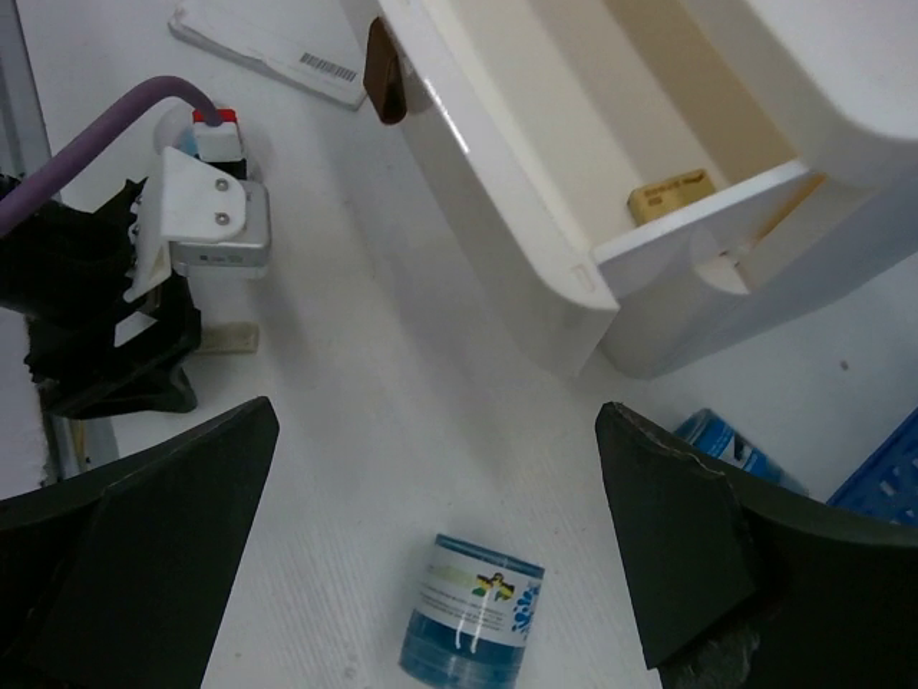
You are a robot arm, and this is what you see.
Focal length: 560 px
[request] Scanning this photo from bottom to top, which of the small gold block at pixel column 670, row 194 or the blue jar at pixel column 474, row 625 do you reach last?
[reply] the small gold block
[request] The arm must reach the blue jar at pixel column 474, row 625, starting from the small gold block at pixel column 670, row 194; which direction across the image is that, left or right?
[reply] left
[request] If you rotated this photo by 180 degrees, would the blue jar at pixel column 474, row 625 be the lower of the two, compared with the small gold block at pixel column 670, row 194?
[reply] no
